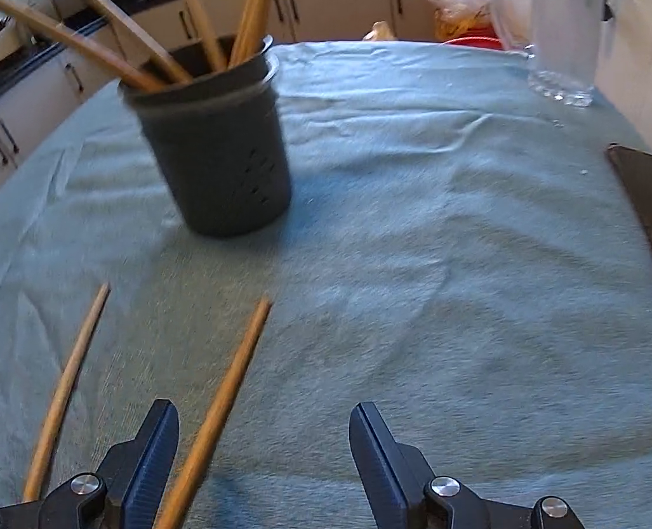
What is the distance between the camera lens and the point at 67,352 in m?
0.178

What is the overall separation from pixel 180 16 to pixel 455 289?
4.997 feet

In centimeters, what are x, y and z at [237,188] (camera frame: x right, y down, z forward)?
(-4.6, -4.1, 20.1)

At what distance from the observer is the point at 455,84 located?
1.144ft

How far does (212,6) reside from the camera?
117.5 cm

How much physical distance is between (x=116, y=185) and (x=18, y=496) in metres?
0.246

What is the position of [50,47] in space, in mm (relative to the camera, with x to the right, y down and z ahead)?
(-873, -782, 922)

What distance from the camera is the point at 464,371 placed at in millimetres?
157

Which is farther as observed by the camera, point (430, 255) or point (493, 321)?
point (430, 255)

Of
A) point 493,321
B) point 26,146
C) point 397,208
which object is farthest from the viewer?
point 26,146

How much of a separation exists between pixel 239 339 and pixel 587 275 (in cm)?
19.3

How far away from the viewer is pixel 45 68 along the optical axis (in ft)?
3.029

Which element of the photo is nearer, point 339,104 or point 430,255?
point 430,255

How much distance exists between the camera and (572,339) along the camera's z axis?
161 millimetres

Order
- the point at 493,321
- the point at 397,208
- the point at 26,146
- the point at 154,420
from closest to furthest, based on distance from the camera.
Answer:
the point at 154,420
the point at 493,321
the point at 397,208
the point at 26,146

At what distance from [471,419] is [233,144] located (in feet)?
0.539

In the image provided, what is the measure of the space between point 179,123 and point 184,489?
0.525ft

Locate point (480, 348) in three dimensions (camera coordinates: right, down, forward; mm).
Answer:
(71, 36, 164)

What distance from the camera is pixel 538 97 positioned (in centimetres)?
33.0

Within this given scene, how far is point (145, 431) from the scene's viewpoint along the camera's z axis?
9.0cm

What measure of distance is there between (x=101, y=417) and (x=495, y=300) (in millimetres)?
200

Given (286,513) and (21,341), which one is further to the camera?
(21,341)

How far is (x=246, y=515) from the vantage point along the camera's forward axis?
12.2cm
